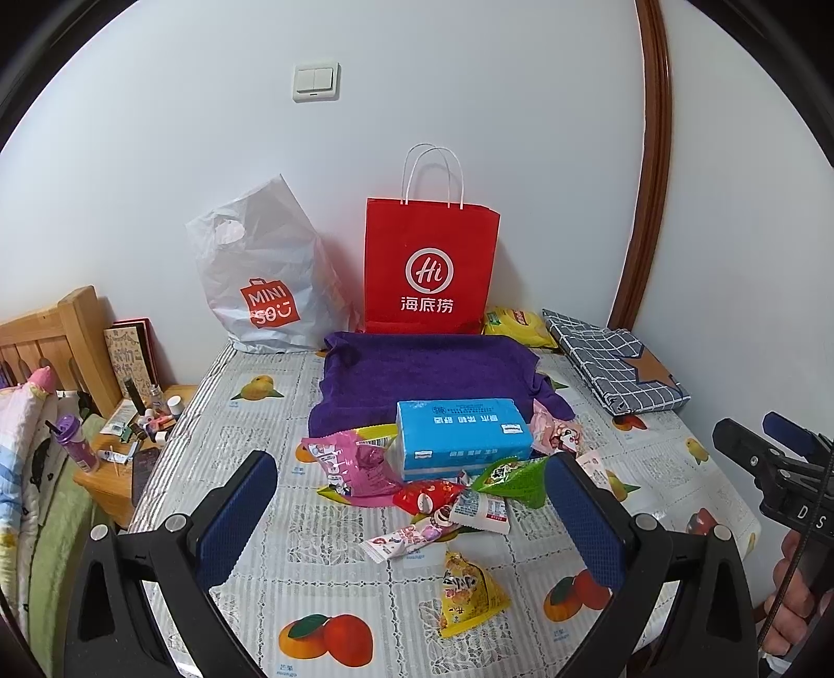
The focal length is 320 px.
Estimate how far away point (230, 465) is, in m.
0.340
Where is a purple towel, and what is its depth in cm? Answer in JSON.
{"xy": [371, 373], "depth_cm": 53.1}
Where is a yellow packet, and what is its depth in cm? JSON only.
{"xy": [470, 598], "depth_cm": 20.4}
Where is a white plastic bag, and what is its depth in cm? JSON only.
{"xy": [270, 283], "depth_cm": 47.5}
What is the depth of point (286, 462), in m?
0.359
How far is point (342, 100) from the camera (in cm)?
44.0
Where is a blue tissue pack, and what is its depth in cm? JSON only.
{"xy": [444, 438], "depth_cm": 34.2}
